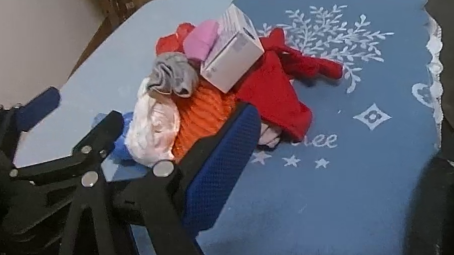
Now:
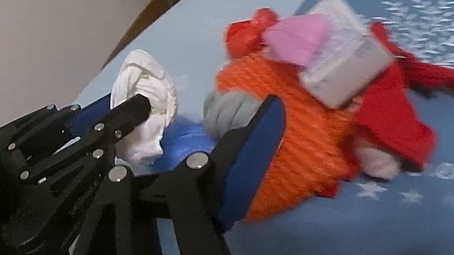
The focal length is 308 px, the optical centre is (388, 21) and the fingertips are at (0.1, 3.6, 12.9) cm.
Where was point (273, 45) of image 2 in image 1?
[185, 48]
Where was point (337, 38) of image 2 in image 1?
[224, 37]
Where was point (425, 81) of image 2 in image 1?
[304, 71]
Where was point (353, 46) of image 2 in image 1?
[231, 42]
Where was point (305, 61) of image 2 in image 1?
[204, 57]
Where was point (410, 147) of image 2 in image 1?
[289, 122]
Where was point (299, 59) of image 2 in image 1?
[199, 55]
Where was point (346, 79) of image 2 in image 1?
[229, 68]
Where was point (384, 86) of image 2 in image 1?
[266, 74]
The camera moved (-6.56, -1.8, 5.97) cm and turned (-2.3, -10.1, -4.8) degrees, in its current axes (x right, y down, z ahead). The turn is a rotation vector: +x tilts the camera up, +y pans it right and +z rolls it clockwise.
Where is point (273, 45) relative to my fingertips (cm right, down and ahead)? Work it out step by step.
Same point in image 1: (185, 48)
Lens distortion: significant, but it mostly cancels in the depth
With the camera's turn undone = (185, 48) rotated by (2.3, 10.1, 4.8) degrees = (255, 20)
Parallax in y = 20 - 45 = -25 px
Pixels from centre = 20 - 21 = -1 px
Depth = (focal length · move down - pixels from centre · move ahead) / parallax = (308 · (-1.8) - (-1) · 5.97) / (-25) = (-554.4 - (-5.97)) / (-25) = -548.43 / (-25) = 21.9 cm
Right of the camera ≈ -8.6 cm
Down from the camera ≈ 1.8 cm
From the fingertips = (right, down, depth) - fingertips = (-8.6, 1.8, 21.9) - (0.1, 3.6, 12.9) = (-8.7, -1.8, 9.0) cm
Between the fingers? no
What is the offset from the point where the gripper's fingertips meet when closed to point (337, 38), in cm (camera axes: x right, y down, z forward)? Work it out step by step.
Same point in image 1: (224, 37)
Lens distortion: too large to triangulate
Depth by eye ≈ 20.7 cm
Right of the camera = (x - centre x) · depth / focal length = (337 - 388) · 20.7 / 308 = -3.4 cm
Down from the camera = (y - centre y) · depth / focal length = (38 - 21) · 20.7 / 308 = 1.1 cm
From the fingertips = (right, down, depth) - fingertips = (-3.4, 1.1, 20.7) - (0.1, 3.6, 12.9) = (-3.5, -2.5, 7.8) cm
Between the fingers? no
